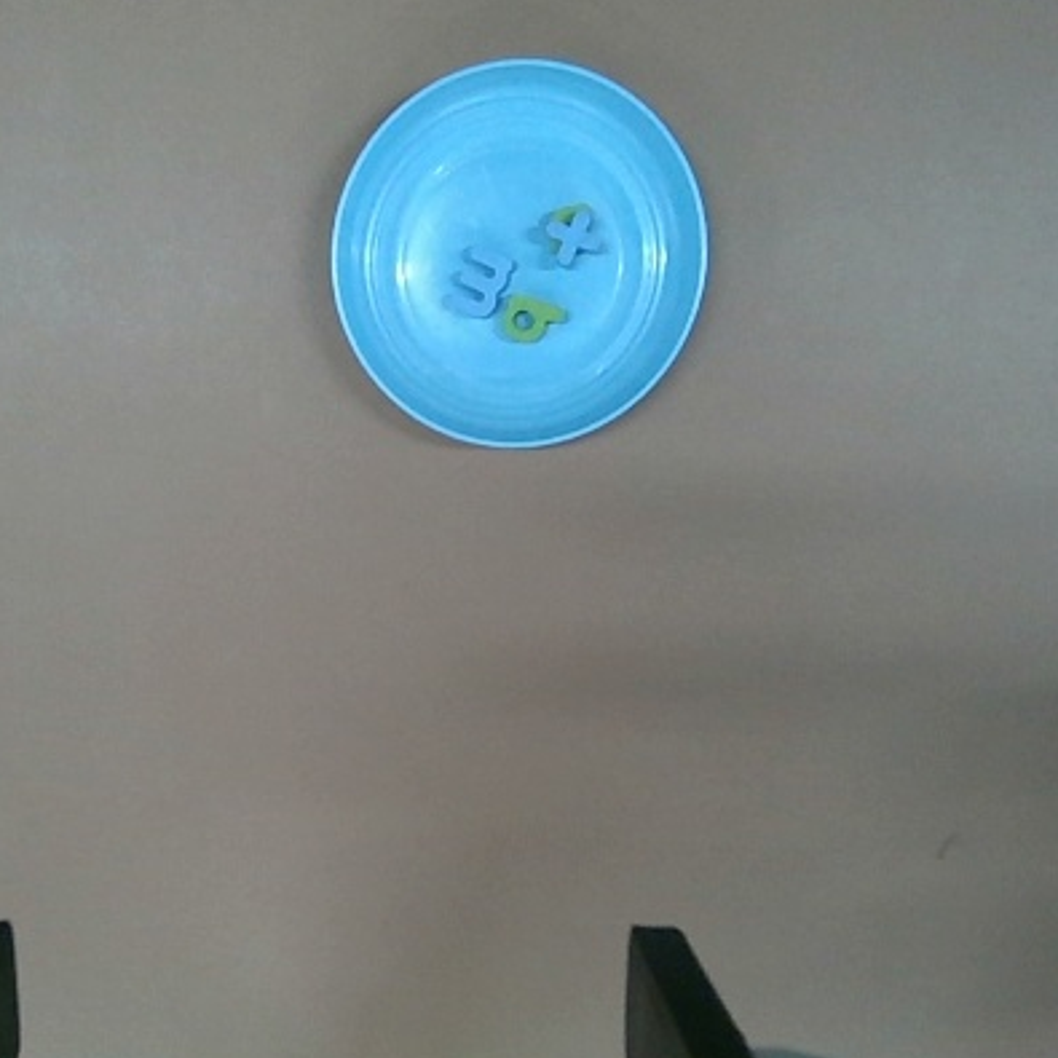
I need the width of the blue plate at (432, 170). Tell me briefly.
To fit around the blue plate at (432, 170), the fingers should spread 19.9cm.
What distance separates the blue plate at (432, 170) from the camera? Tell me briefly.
The distance between the lens and the blue plate at (432, 170) is 55.9cm.
